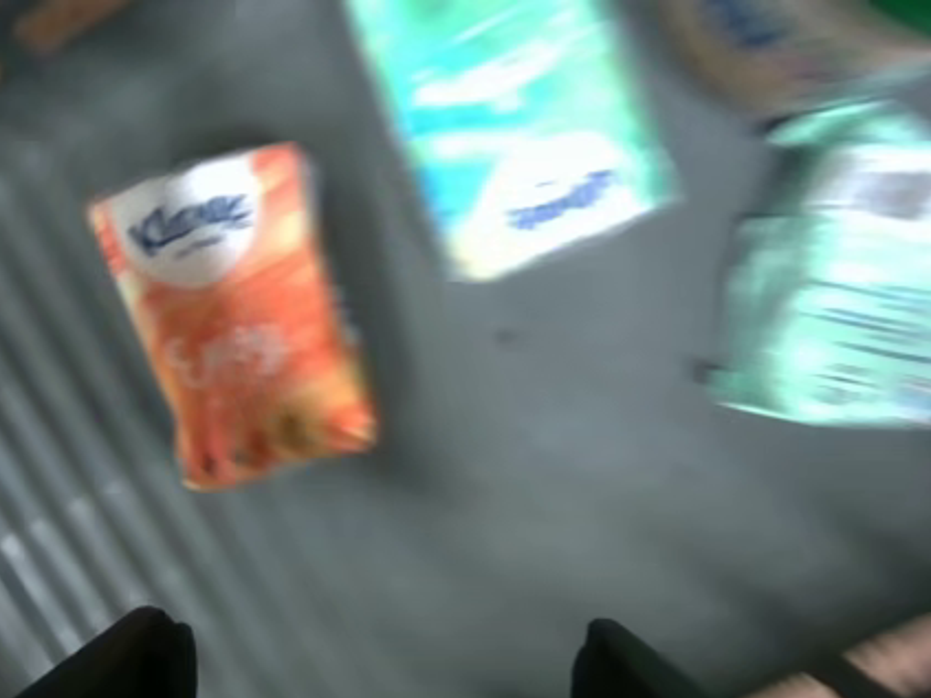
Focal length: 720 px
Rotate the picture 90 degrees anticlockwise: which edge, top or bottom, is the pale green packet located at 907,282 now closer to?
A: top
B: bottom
A: top
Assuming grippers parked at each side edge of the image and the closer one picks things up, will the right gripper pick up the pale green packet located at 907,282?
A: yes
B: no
A: yes
